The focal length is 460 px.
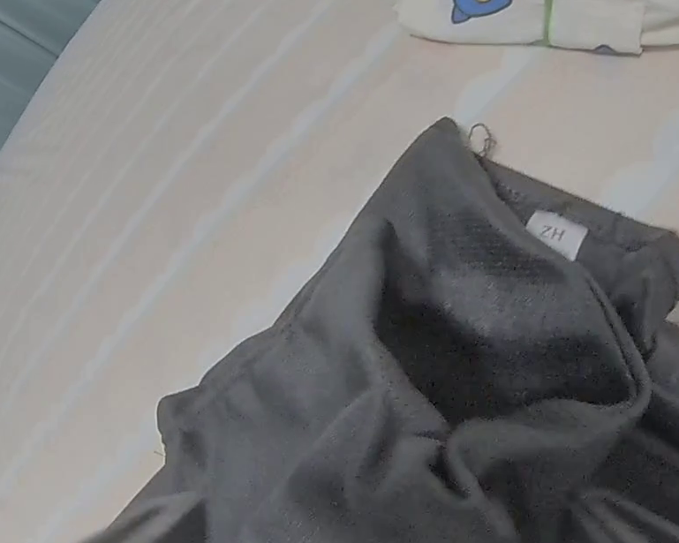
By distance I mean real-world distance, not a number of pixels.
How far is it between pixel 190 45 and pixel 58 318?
27.0 cm

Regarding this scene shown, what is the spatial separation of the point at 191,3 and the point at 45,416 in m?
0.426

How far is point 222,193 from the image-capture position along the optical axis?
10.33 inches

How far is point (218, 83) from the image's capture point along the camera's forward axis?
12.60 inches

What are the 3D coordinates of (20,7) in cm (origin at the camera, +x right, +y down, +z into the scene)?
(-93.4, -75.6, 105.8)

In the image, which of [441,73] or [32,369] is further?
[32,369]

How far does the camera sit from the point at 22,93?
1.245 m

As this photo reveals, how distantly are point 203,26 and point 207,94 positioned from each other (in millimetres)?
120

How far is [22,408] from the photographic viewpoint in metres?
0.359

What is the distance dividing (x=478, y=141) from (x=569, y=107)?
3.7 cm

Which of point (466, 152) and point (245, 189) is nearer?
point (466, 152)

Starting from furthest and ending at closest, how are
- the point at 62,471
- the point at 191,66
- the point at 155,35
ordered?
the point at 155,35
the point at 191,66
the point at 62,471

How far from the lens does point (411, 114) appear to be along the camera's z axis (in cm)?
19.6

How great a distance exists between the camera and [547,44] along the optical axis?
16.1cm

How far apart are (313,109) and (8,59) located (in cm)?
147.3

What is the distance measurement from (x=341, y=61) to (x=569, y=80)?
129 millimetres

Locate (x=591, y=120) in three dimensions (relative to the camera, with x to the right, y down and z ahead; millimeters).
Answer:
(89, -53, 144)

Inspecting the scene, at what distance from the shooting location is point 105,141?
0.434m

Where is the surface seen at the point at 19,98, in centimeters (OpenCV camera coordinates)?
(-103.7, -55.1, 125.4)

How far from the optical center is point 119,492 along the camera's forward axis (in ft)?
0.765

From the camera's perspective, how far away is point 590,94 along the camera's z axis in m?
0.147

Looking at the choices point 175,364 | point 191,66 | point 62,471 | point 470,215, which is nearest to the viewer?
point 470,215

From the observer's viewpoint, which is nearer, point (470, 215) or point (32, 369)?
point (470, 215)
